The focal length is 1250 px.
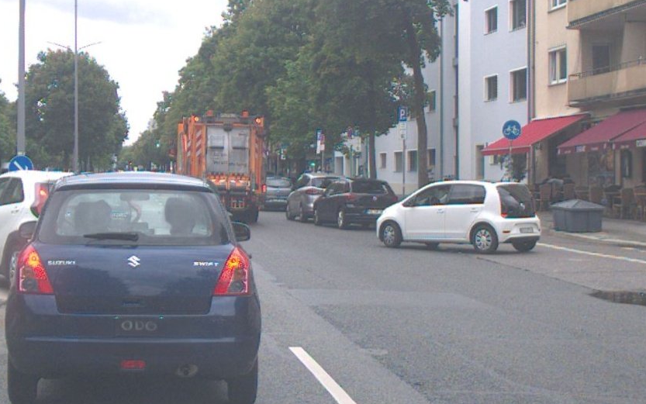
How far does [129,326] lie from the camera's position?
7.71 metres

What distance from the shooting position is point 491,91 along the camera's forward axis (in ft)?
190

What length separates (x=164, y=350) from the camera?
7773mm

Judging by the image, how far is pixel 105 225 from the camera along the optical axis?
897cm

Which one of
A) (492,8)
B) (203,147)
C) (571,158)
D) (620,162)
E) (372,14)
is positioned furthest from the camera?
(492,8)

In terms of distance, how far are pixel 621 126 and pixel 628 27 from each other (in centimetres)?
416

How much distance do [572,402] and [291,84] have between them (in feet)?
157

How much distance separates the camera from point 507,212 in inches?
1035

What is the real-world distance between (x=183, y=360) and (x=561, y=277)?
13.9m

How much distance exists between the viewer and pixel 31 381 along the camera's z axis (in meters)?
7.75

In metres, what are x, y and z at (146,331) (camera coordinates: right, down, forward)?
(-1.09, 0.77, 7.74)

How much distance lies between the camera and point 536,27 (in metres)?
51.5

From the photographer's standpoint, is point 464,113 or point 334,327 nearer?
point 334,327

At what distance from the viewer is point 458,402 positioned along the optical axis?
28.8ft

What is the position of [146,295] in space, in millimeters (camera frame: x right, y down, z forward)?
(-1102, 562, 7810)

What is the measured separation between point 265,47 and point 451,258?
126 ft

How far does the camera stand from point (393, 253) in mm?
25373

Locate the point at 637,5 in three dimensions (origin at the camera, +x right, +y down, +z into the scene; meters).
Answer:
(9.86, -5.94, 40.83)

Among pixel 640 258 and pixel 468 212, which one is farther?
pixel 468 212

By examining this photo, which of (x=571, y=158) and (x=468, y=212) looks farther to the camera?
(x=571, y=158)

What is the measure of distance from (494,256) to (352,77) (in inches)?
716

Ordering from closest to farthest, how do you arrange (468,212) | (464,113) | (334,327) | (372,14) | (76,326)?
(76,326)
(334,327)
(468,212)
(372,14)
(464,113)

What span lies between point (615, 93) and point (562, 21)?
3.58 m
